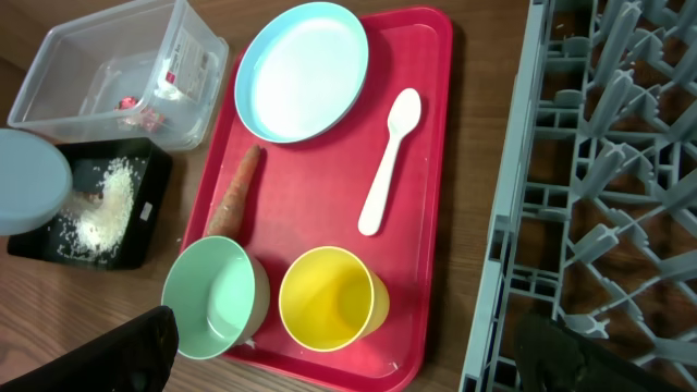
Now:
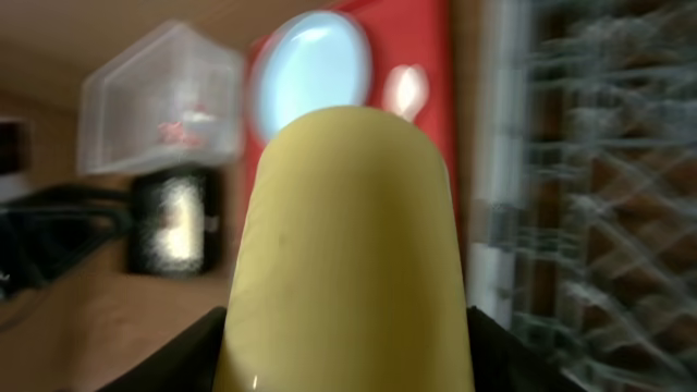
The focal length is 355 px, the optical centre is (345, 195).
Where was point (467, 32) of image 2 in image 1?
[476, 72]
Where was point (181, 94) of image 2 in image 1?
[158, 57]
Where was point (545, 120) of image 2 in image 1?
[542, 164]
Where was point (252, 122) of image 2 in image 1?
[227, 112]
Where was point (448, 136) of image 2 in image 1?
[443, 163]
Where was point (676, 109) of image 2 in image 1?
[667, 174]
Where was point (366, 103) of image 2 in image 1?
[361, 117]
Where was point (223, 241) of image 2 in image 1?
[155, 235]
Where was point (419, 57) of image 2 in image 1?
[425, 84]
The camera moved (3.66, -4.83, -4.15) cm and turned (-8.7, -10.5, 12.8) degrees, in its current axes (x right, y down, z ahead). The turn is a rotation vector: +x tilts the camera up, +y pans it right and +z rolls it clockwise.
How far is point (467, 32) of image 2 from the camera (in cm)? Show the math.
Same point in image 1: (476, 72)
Lens distortion: small
With the camera's turn undone = (476, 72) rotated by (8.7, 10.5, -12.8) degrees = (526, -46)
Parallax in y = -46 − 32 = -78 px
Pixels from centre = -46 − 195 = -241 px
Depth = (focal length × move down − pixels from centre × move ahead) ÷ parallax = (355 × (-4.83) − (-241) × (-4.15)) ÷ (-78) = (-1714.65 − 1000.15) ÷ (-78) = -2714.8 ÷ (-78) = 34.8 cm
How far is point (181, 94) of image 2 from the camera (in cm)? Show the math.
Same point in image 1: (158, 57)
Lens distortion: small
With the camera's turn undone = (158, 57) rotated by (8.7, 10.5, -12.8) degrees = (195, 44)
Parallax in y = 44 − 94 = -50 px
Pixels from centre = 44 − 195 = -151 px
Depth = (focal length × move down − pixels from centre × move ahead) ÷ parallax = (355 × (-4.83) − (-151) × (-4.15)) ÷ (-50) = (-1714.65 − 626.65) ÷ (-50) = -2341.3 ÷ (-50) = 46.8 cm
